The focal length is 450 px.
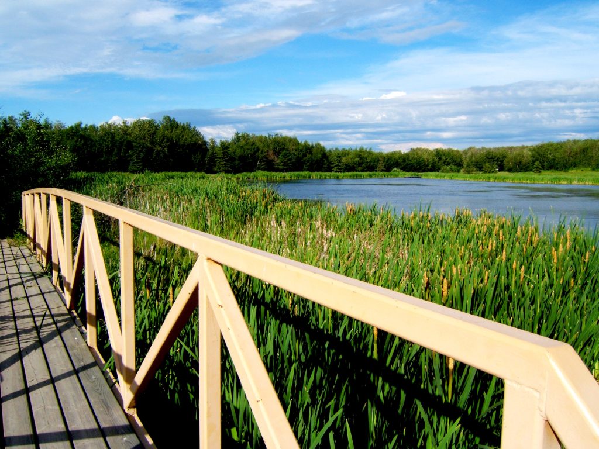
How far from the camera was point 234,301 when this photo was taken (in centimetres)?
103

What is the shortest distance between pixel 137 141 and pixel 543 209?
39.2 meters

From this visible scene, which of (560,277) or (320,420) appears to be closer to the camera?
(320,420)

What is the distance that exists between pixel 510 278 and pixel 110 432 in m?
2.71

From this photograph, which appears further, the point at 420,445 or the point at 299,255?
the point at 299,255

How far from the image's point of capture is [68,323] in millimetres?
2811

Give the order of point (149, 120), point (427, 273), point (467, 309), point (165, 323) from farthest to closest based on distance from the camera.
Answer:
point (149, 120) → point (427, 273) → point (467, 309) → point (165, 323)

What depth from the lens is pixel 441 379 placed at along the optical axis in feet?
6.34

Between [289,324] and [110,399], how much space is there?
2.64 feet

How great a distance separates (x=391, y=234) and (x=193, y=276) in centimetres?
472

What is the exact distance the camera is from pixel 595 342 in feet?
8.84

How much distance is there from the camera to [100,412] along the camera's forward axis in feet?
5.83

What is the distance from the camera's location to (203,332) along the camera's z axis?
1190 mm

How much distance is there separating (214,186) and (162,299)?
7.17 meters

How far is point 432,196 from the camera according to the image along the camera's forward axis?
74.8 ft

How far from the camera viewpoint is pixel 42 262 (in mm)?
4594

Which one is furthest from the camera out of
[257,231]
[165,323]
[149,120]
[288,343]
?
[149,120]

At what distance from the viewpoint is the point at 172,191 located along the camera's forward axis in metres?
9.98

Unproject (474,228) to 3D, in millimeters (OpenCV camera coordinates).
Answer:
(2117, 46, 5500)

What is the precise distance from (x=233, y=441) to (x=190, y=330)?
672 millimetres

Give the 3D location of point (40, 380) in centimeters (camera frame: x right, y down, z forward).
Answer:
(-116, 70, 204)

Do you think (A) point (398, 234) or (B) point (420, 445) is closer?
(B) point (420, 445)

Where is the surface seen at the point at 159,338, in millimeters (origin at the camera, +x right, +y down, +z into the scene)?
(-473, 386, 1530)
